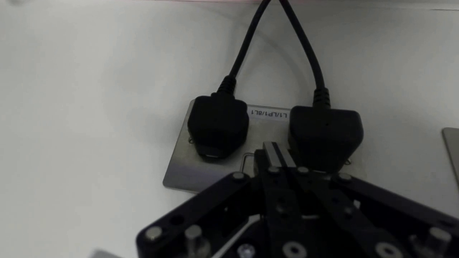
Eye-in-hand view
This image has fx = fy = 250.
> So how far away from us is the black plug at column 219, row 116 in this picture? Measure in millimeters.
189 mm
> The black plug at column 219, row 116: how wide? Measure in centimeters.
5.0 cm
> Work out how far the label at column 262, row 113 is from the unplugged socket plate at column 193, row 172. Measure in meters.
0.078 m
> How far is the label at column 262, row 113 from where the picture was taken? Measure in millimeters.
216 mm
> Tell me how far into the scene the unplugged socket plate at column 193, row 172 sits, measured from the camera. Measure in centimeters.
19.0 cm
